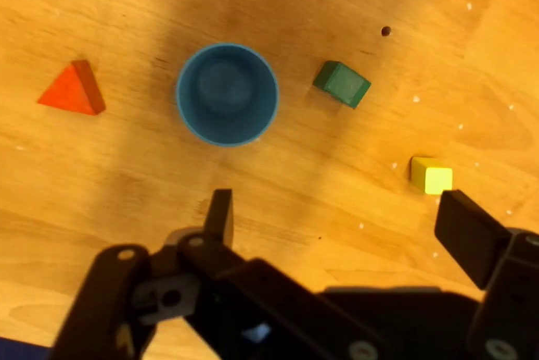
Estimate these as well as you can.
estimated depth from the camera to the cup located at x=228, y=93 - 39.3 cm
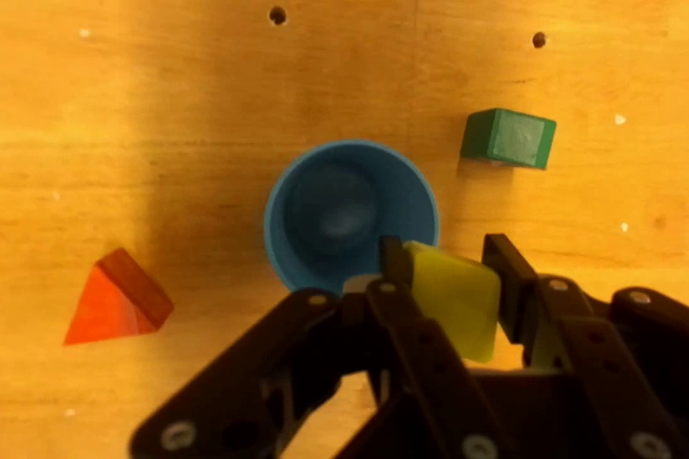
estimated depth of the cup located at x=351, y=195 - 31.2 cm
